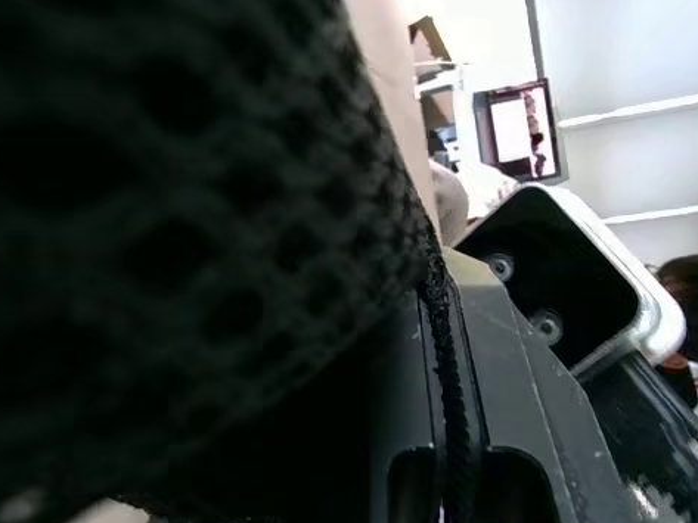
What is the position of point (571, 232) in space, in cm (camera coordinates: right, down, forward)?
(5.2, -0.7, 13.5)

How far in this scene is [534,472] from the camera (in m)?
0.06

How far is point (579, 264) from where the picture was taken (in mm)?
130

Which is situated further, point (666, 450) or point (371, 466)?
point (666, 450)

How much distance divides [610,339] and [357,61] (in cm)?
8.5

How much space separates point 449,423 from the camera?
0.06 metres

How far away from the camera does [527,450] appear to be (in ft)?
0.19

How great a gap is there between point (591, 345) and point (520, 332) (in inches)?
2.35

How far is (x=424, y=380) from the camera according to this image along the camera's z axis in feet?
0.21

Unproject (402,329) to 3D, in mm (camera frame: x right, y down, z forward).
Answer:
(6, 8, 71)

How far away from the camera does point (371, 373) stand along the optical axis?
0.216ft

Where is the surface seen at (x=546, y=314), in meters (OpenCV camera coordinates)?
(0.045, 0.012, 0.132)

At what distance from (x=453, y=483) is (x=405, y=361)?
1.4 cm

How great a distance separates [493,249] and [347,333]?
0.09 meters

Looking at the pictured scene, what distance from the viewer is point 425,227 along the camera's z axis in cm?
8.2

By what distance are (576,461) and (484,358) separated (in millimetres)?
14

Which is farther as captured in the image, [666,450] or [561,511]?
[666,450]

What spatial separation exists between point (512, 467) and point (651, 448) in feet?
0.21

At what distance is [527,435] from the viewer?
61 millimetres

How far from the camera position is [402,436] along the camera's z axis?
0.06 m
